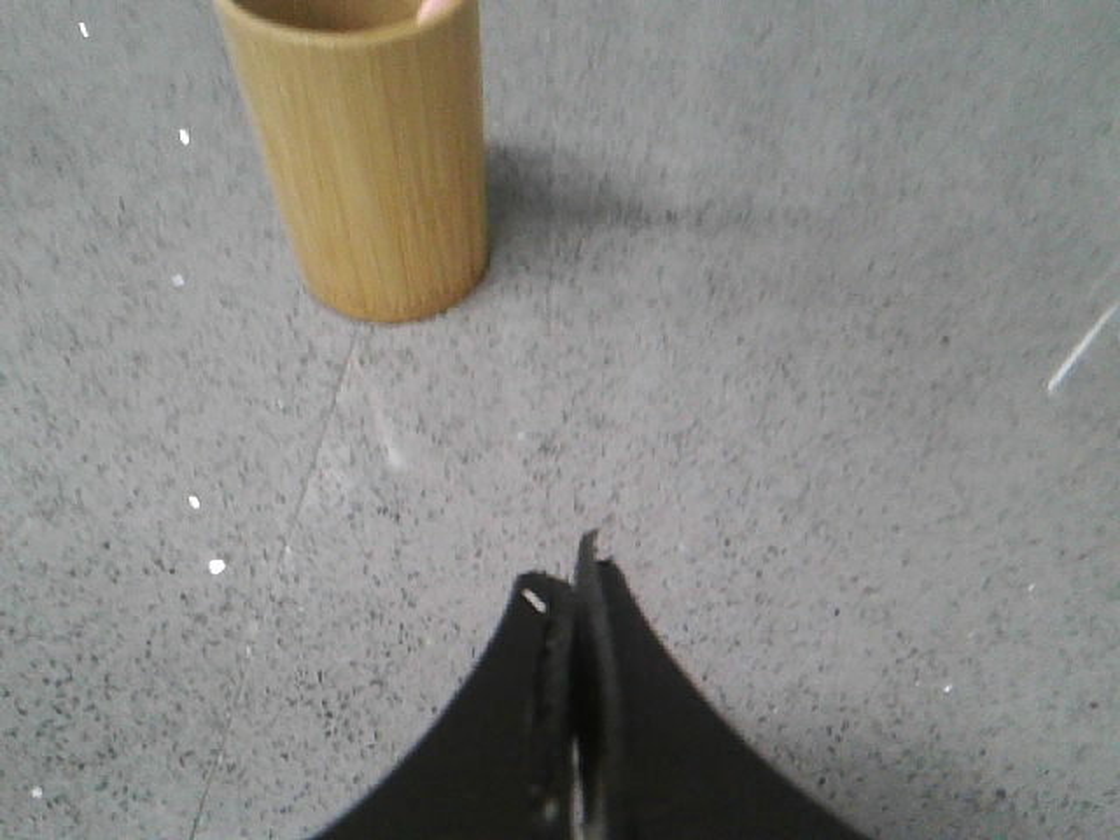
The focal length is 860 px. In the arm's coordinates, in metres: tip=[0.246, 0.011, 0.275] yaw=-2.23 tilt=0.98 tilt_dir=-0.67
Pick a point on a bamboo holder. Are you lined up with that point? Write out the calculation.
Bamboo holder: pixel (363, 95)
Where the gripper would land, going straight down: below the picture
Error right in the picture ≈ -0.059 m
Error up in the picture ≈ 0.184 m
Picture right, in the arm's axes = (cos(yaw), sin(yaw)) = (cos(-2.23), sin(-2.23)) = (-0.612, -0.790)
Picture up, in the arm's axes = (-sin(yaw), cos(yaw)) = (0.790, -0.612)
Move = error right · picture right + error up · picture up = -0.059 · (-0.612, -0.790) + 0.184 · (0.790, -0.612) = (0.181, -0.066) m
Goal = tip + move = (0.246, 0.011) + (0.181, -0.066) = (0.427, -0.055) m
Length of the move = √(0.181² + (-0.066)²) = 0.193 m
Lined up (within 0.02 m)? 0.193 ≥ 0.02, so no
